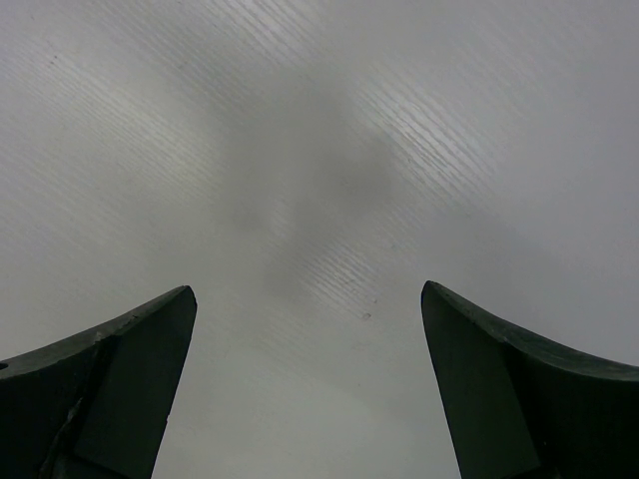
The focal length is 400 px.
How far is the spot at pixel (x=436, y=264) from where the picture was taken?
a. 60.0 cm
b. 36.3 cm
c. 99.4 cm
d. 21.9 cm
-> d.
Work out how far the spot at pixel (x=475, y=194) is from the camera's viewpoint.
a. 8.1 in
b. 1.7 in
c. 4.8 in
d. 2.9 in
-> a.
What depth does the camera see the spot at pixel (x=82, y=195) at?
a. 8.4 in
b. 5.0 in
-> a.
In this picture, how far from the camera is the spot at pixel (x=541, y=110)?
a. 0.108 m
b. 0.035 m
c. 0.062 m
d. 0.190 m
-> d.
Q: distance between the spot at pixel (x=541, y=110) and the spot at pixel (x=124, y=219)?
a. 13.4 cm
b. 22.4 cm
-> b.
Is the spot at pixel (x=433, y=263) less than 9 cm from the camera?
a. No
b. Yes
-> a.
